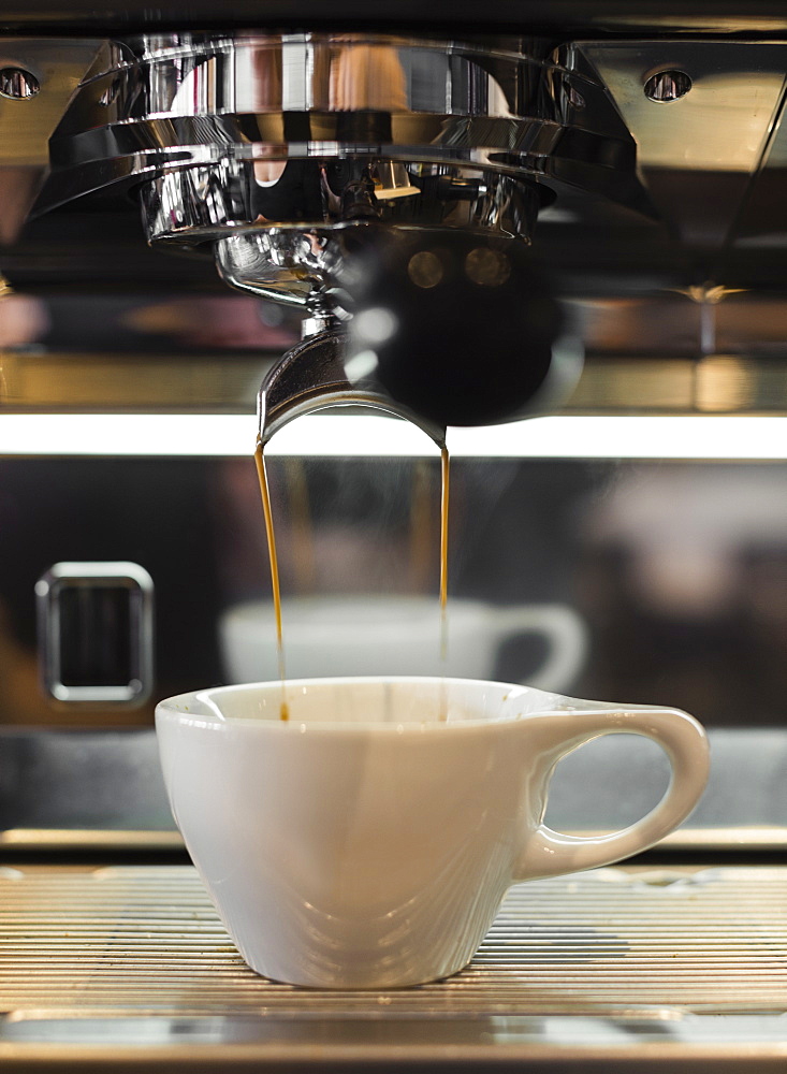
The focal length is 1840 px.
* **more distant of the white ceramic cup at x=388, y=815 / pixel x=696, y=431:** pixel x=696, y=431
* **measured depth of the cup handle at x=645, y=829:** 14.9 inches
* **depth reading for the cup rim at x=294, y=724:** 14.1 inches
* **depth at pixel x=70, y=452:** 18.0 inches
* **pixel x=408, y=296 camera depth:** 17.4 inches
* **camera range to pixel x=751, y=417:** 18.1 inches
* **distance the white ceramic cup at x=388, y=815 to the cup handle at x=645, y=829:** 2.3 inches
